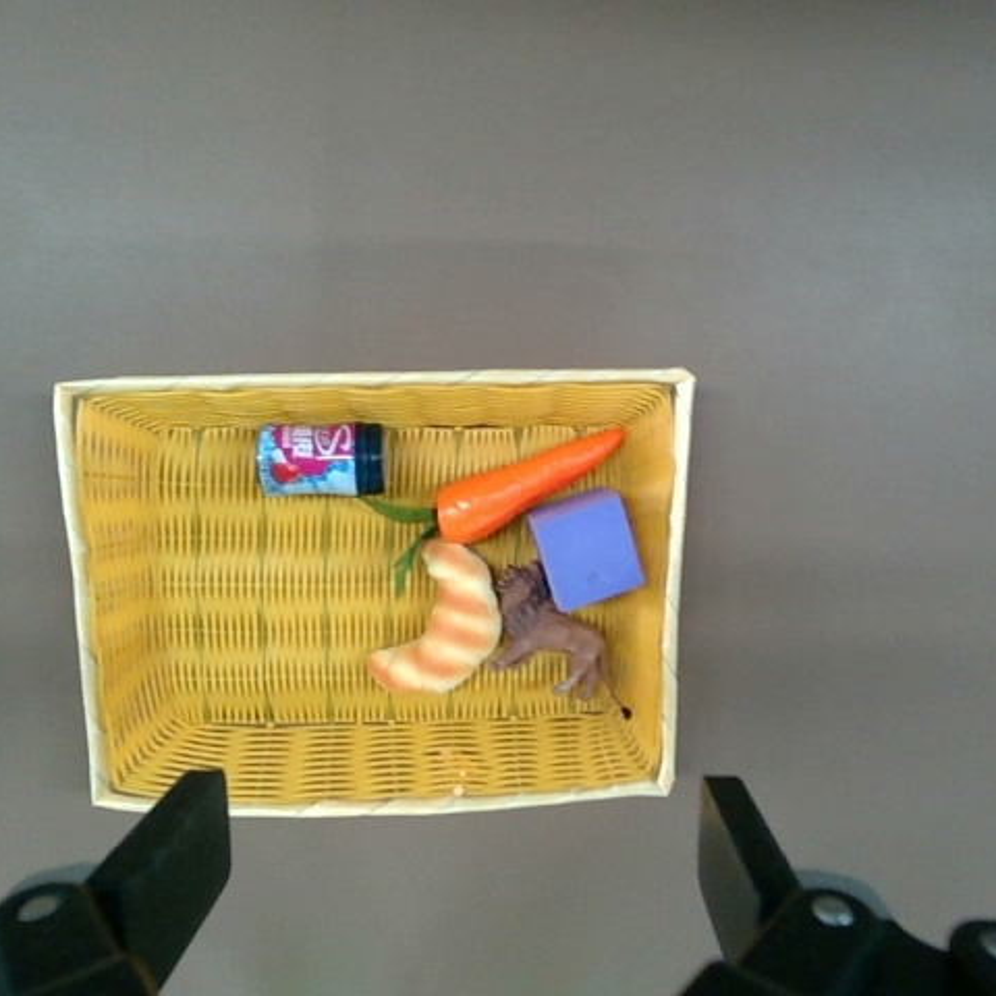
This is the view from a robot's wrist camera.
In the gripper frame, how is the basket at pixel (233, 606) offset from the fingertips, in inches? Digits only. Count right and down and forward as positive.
(-7.6, 2.4, 15.8)
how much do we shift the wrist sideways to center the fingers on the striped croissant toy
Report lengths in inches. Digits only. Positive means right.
-1.1
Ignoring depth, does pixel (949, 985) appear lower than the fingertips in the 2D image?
yep
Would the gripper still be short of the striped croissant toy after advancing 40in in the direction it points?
nope
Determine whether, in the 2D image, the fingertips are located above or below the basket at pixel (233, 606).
below
